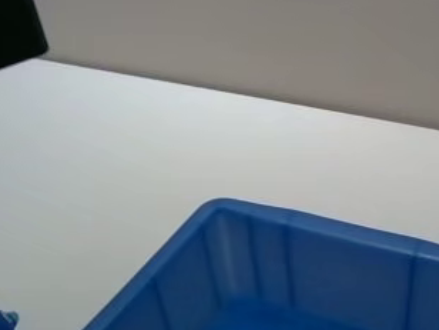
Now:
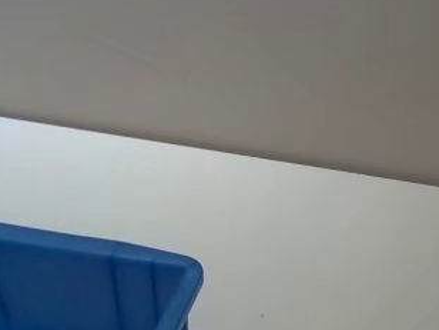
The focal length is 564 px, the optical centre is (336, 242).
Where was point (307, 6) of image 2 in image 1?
out of view
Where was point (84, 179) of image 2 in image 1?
[345, 164]
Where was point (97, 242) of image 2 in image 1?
[398, 238]
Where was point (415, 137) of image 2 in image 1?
out of view
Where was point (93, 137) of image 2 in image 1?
[348, 121]
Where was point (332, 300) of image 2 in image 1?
out of view
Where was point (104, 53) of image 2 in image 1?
[368, 35]
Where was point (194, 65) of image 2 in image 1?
out of view
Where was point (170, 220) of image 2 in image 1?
[435, 212]
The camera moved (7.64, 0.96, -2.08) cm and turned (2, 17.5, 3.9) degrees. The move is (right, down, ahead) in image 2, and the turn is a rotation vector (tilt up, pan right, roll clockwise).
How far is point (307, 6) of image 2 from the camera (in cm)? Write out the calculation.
In image 1: out of view, so can't triangulate
Depth by eye ≈ 47.6 cm
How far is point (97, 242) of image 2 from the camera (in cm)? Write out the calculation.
In image 1: (398, 238)
Lens distortion: small
Corrected for the turn = (398, 238) rotated by (-2, -17.5, -3.9) degrees = (224, 260)
Parallax in x = 224 − 97 = 127 px
Pixels from centre = 224 − 336 = -112 px
Depth = (focal length × move right − pixels from centre × move ahead) / parallax = (564 × 7.64 − (-112) × (-2.08)) / 127 = (4308.96 − 232.96) / 127 = 4076 / 127 = 32.1 cm
